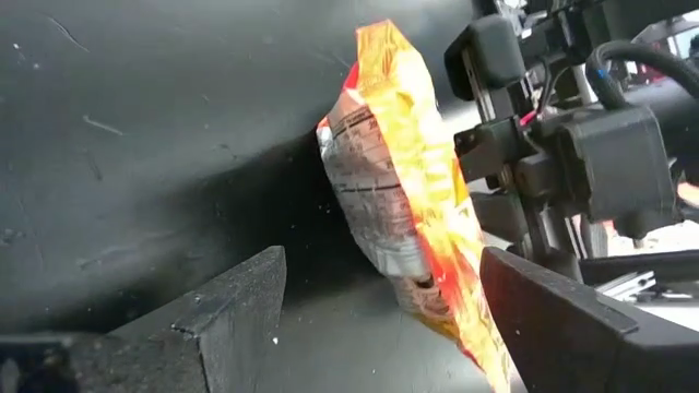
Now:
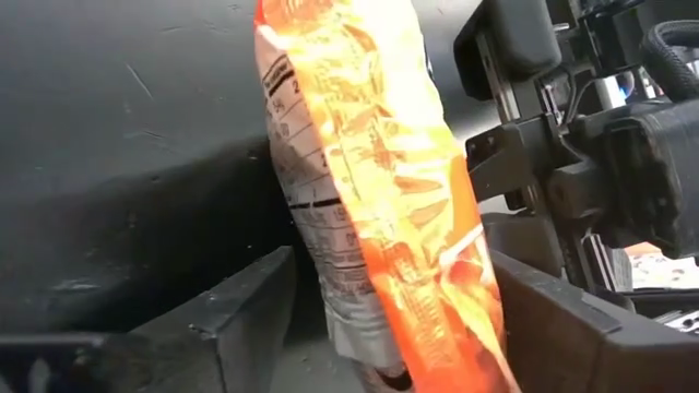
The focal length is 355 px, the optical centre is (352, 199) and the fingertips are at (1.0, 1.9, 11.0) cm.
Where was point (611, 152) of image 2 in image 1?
[560, 146]
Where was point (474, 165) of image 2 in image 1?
[460, 155]
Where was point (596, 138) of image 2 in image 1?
[549, 136]
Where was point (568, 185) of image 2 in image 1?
[528, 172]
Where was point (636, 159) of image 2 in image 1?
[572, 154]
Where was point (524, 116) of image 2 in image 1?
[498, 116]
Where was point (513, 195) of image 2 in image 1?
[492, 178]
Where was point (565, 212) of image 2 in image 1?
[527, 192]
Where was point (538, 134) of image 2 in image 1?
[508, 132]
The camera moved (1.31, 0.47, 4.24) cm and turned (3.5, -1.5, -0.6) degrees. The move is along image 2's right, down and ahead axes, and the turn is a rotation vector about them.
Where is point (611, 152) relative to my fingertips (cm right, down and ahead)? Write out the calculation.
Same point in image 1: (560, 146)
Lens distortion: small
Corrected for the turn = (560, 146) rotated by (-3.5, 1.5, 0.6) degrees = (572, 170)
Disparity in x = 572 − 611 = -39 px
Pixels from centre = 572 − 352 = 220 px
Depth = (focal length × move right − pixels from centre × move ahead) ÷ disparity = (355 × 1.31 − 220 × 4.24) ÷ (-39) = (465.05 − 932.8) ÷ (-39) = -467.75 ÷ (-39) = 12.0 cm
Right of the camera = (x − centre x) × depth ÷ focal length = (611 − 352) × 12.0 ÷ 355 = 8.8 cm
Down from the camera = (y − centre y) × depth ÷ focal length = (152 − 199) × 12.0 ÷ 355 = -1.6 cm
From the fingertips = (right, down, depth) − fingertips = (8.8, -1.6, 12.0) − (1.0, 1.9, 11.0) = (7.8, -3.5, 1.0) cm
Would closing now pinch that exact spot? no
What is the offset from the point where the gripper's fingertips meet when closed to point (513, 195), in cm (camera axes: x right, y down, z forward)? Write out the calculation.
Same point in image 1: (492, 178)
Lens distortion: small
Corrected for the turn = (492, 178) rotated by (-3.5, 1.5, 0.6) degrees = (503, 201)
Disparity in x = 503 − 513 = -10 px
Pixels from centre = 503 − 352 = 151 px
Depth = (focal length × move right − pixels from centre × move ahead) ÷ disparity = (355 × 1.31 − 151 × 4.24) ÷ (-10) = (465.05 − 640.24) ÷ (-10) = -175.19 ÷ (-10) = 17.5 cm
Right of the camera = (x − centre x) × depth ÷ focal length = (513 − 352) × 17.5 ÷ 355 = 7.9 cm
Down from the camera = (y − centre y) × depth ÷ focal length = (195 − 199) × 17.5 ÷ 355 = -0.2 cm
From the fingertips = (right, down, depth) − fingertips = (7.9, -0.2, 17.5) − (1.0, 1.9, 11.0) = (6.9, -2.1, 6.5) cm
Would closing now pinch that exact spot? no
